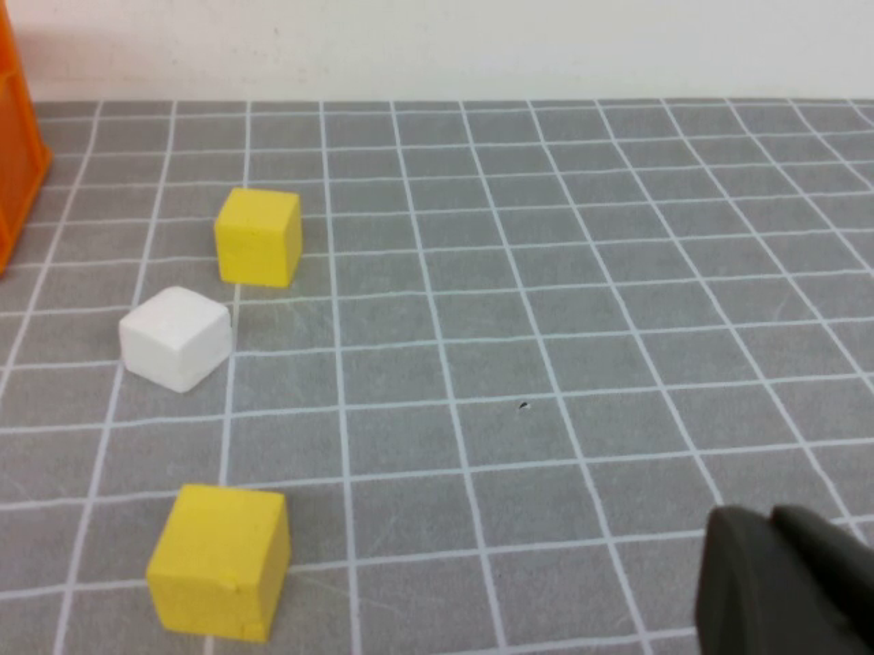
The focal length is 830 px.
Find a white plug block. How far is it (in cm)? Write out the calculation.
Position in the image: (174, 337)
Endpoints: (127, 315), (223, 360)
Size in pixels = sqrt((223 - 127)^2 + (360 - 315)^2) = 106 px
Physical size: about 4.6 cm
Depth = focal length * physical size / size in pixels = 830 * 4.6 / 106 = 36.0 cm
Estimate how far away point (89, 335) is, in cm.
40.1
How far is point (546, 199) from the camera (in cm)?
51.6
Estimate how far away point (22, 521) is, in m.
0.317
